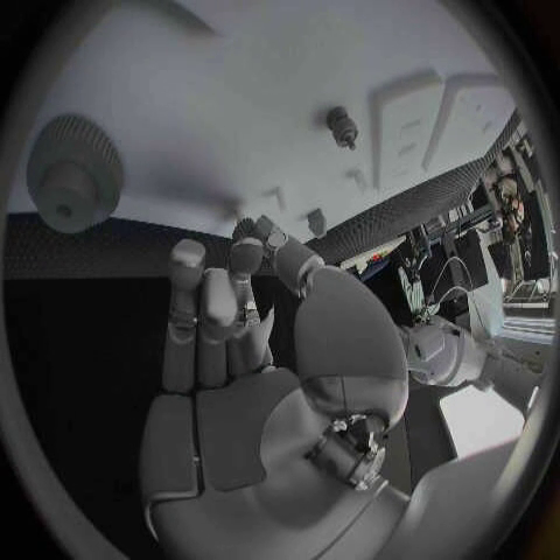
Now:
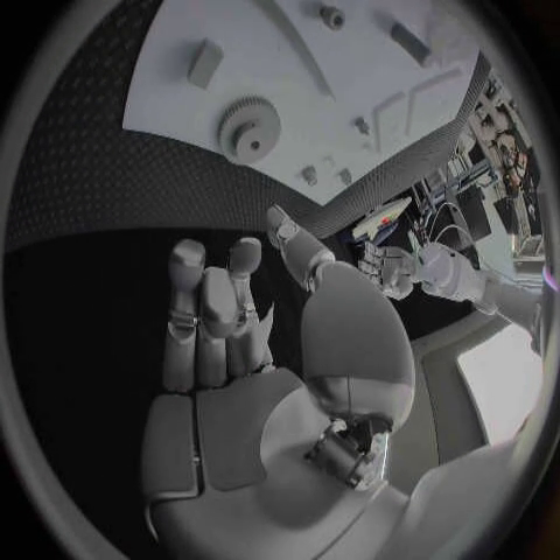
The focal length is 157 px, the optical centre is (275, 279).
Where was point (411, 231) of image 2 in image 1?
[401, 268]
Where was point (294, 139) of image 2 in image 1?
[176, 161]
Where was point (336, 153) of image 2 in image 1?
[292, 183]
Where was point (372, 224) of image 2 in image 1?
[362, 259]
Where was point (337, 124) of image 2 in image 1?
[277, 118]
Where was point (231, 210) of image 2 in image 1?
[141, 259]
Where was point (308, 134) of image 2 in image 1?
[206, 147]
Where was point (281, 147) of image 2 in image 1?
[158, 180]
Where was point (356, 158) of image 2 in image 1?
[335, 193]
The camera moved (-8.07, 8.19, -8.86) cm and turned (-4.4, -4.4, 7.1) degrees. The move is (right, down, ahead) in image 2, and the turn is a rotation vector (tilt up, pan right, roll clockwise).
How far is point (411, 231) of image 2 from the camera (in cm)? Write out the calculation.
In image 1: (401, 268)
Lens distortion: too large to triangulate
Depth by eye ≈ 180.8 cm
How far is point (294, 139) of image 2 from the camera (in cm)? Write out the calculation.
In image 1: (176, 161)
Lens distortion: too large to triangulate
Depth by eye ≈ 15.9 cm
